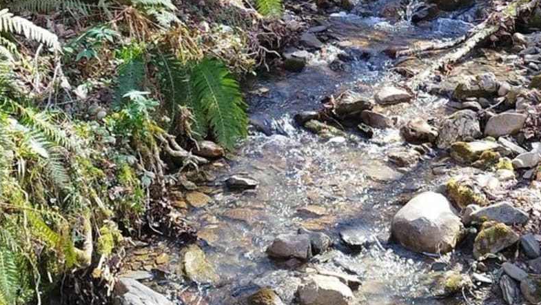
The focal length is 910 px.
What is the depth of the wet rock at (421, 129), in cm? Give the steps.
Edge pixels: (399, 131), (438, 131)
Real span ≈ 26.9 cm
Apparent span = 438 - 399 = 39 px
Depth = focal length · real span / apparent span = 910 · 26.9 / 39 = 627.7 cm
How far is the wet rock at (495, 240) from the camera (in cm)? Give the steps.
Edge pixels: (474, 240), (519, 240)
Real span ≈ 25.5 cm
Apparent span = 519 - 474 = 45 px
Depth = focal length · real span / apparent span = 910 · 25.5 / 45 = 515.7 cm
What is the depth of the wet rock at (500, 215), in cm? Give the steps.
Edge pixels: (465, 215), (528, 220)
Real span ≈ 37.0 cm
Apparent span = √((528 - 465)² + (220 - 215)²) = 63 px
Depth = focal length · real span / apparent span = 910 · 37.0 / 63 = 534.4 cm
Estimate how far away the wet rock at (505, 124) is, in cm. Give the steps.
Edge pixels: (484, 129), (526, 118)
Real span ≈ 30.6 cm
Apparent span = √((526 - 484)² + (129 - 118)²) = 43 px
Depth = focal length · real span / apparent span = 910 · 30.6 / 43 = 647.6 cm
